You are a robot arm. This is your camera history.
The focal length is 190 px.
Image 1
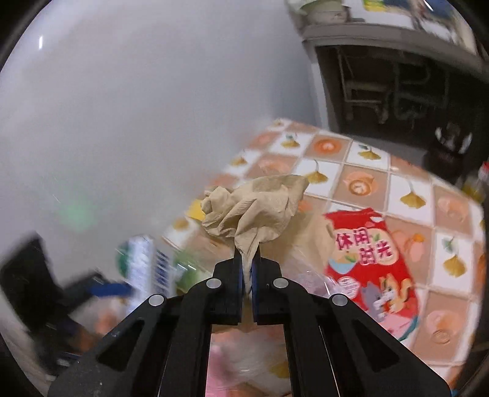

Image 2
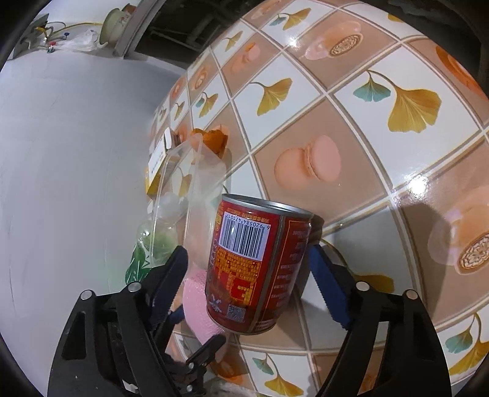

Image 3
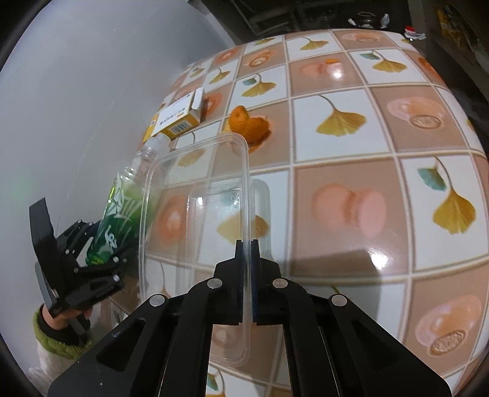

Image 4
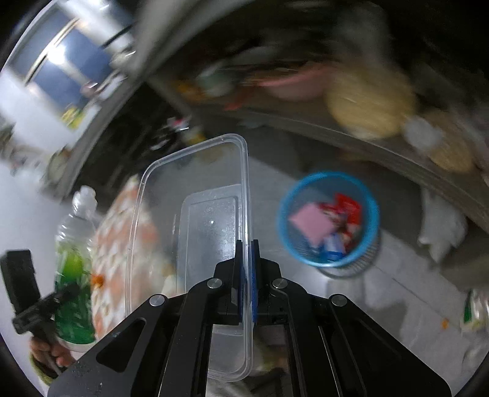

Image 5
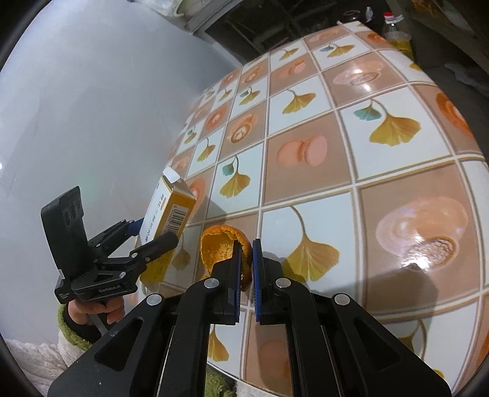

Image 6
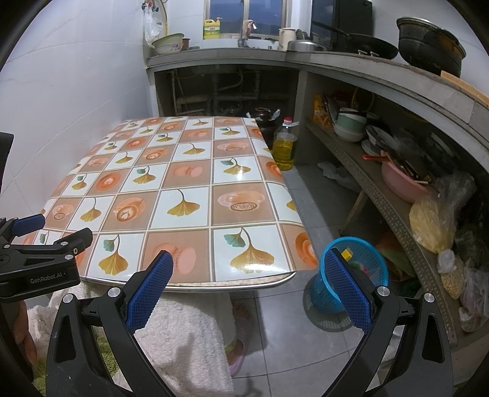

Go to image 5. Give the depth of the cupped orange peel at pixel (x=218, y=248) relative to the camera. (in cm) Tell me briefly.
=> It's roughly 13.4 centimeters from the lens.
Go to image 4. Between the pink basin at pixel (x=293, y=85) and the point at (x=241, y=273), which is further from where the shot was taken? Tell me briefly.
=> My answer is the pink basin at pixel (x=293, y=85).
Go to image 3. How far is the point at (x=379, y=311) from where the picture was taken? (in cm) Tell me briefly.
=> The camera is 9.0 centimeters from the point at (x=379, y=311).
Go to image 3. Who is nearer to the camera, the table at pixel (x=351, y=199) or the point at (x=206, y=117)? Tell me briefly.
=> The table at pixel (x=351, y=199) is the nearer one.
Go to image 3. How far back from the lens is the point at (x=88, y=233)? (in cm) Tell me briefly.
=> Depth: 18.2 centimeters.
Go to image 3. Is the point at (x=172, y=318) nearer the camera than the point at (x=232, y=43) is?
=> yes
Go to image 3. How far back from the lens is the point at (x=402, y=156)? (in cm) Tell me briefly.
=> Around 11.7 centimeters.
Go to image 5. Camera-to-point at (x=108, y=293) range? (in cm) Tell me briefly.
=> Estimated at 12.1 centimeters.
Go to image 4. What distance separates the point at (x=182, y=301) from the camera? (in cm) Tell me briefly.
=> It's about 6.9 centimeters away.
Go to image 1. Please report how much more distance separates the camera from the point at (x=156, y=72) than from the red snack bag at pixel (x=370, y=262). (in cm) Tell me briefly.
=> The point at (x=156, y=72) sits 7.5 centimeters further back.
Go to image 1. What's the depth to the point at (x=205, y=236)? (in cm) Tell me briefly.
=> The camera is 32.6 centimeters from the point at (x=205, y=236).
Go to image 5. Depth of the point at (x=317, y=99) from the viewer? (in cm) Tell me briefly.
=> It's 19.7 centimeters away.
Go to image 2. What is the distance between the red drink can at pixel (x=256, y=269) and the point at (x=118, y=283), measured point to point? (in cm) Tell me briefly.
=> 41.4 centimeters or so.
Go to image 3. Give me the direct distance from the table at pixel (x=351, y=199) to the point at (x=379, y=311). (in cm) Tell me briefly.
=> They're about 8.8 centimeters apart.
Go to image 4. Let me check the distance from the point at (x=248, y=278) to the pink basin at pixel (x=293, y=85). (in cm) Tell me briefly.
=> approx 40.2 centimeters
